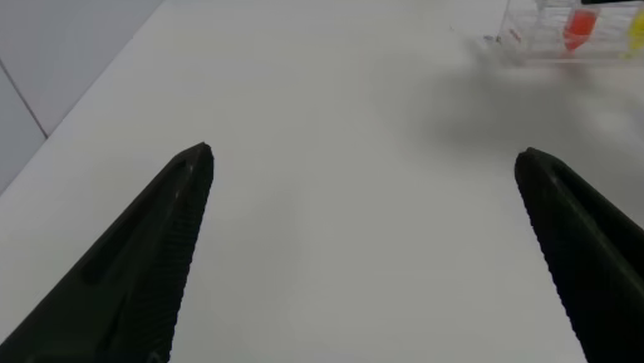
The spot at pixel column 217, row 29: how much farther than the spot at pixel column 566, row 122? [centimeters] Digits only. 14.9
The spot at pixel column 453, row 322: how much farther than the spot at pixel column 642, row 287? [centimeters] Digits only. 16.8
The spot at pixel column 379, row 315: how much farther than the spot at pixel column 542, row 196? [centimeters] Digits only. 14.0
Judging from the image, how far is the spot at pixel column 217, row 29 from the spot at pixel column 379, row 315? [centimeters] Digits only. 42.9
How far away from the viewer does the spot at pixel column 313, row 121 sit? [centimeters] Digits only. 38.1
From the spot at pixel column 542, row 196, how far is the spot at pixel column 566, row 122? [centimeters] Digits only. 32.7
